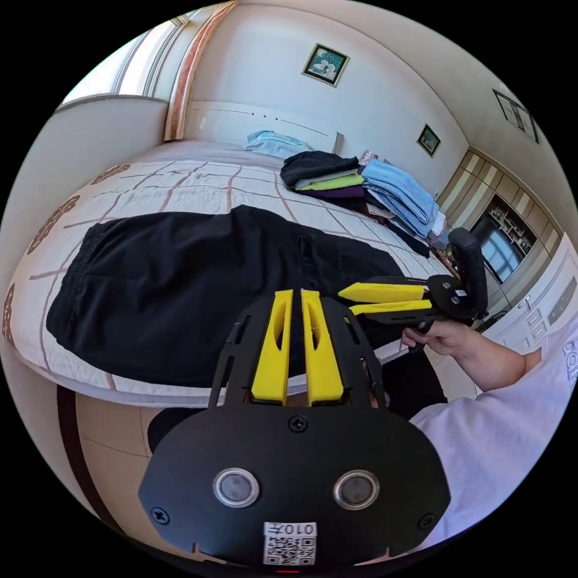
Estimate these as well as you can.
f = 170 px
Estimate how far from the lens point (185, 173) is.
610 millimetres
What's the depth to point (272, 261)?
337 millimetres
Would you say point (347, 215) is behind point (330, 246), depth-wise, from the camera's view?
Yes
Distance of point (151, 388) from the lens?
189 millimetres
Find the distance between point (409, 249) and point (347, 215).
459 millimetres
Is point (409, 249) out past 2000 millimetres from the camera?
No
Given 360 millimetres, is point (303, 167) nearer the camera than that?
No
